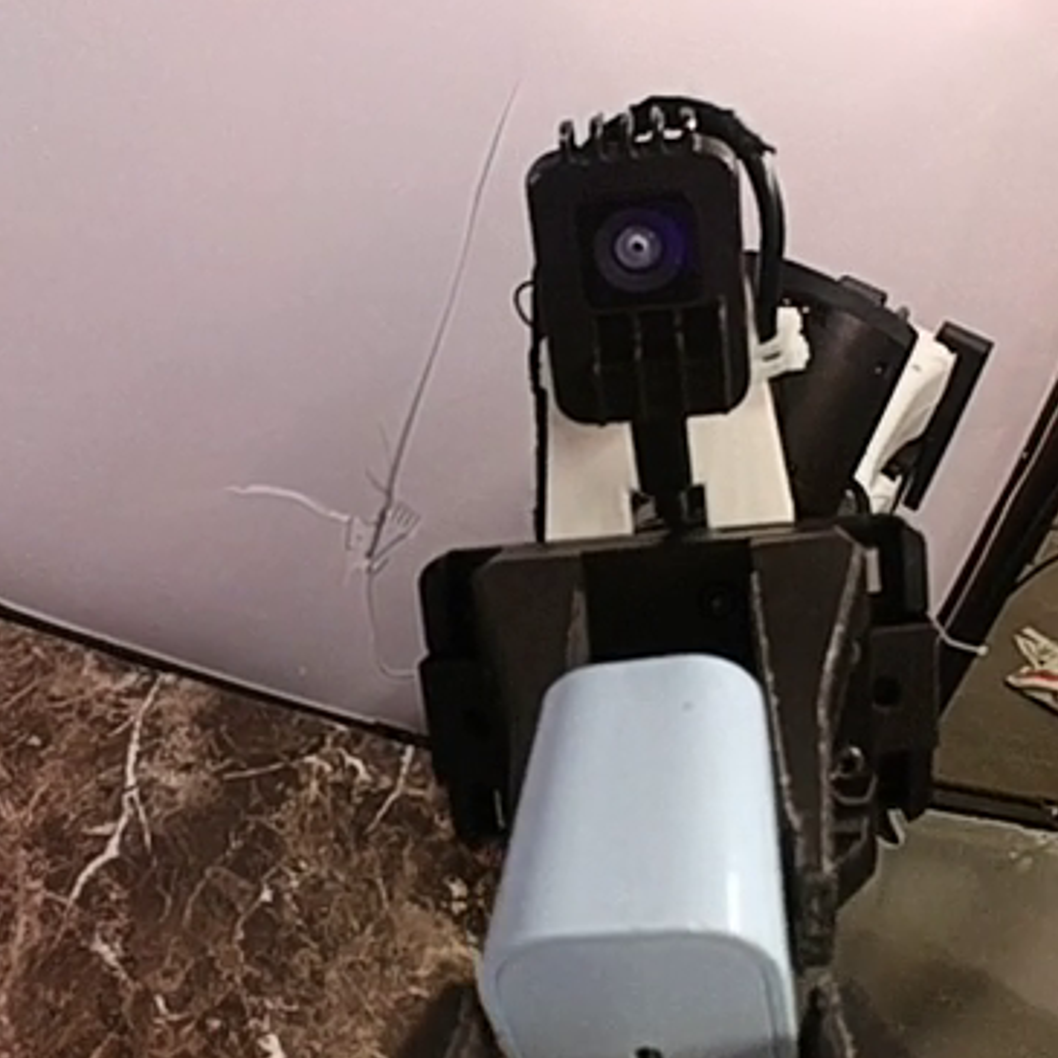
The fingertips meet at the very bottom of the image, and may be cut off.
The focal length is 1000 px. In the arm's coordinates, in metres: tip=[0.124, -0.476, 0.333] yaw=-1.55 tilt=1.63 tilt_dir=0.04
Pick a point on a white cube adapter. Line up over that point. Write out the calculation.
White cube adapter: at (636, 975)
Where the gripper would land: (663, 1026)
Offset right in the picture ≈ -0.008 m
Offset up in the picture ≈ -0.010 m (as if seen from straight overhead; perspective puts the point's pixel above the landing spot)
Picture right, in the arm's axes = (cos(yaw), sin(yaw)) = (cos(-1.55), sin(-1.55)) = (0.021, -1.000)
Picture up, in the arm's axes = (-sin(yaw), cos(yaw)) = (1.000, 0.021)
Move = offset right × picture right + offset up × picture up = -0.008 × (0.021, -1.000) + (-0.010) × (1.000, 0.021) = (-0.010, 0.008) m
Goal = tip + move = (0.124, -0.476) + (-0.010, 0.008) = (0.114, -0.468) m
Length of the move = √((-0.010)² + 0.008²) = 0.013 m
Lined up to begin with (within 0.02 m)? 0.013 < 0.02, so yes
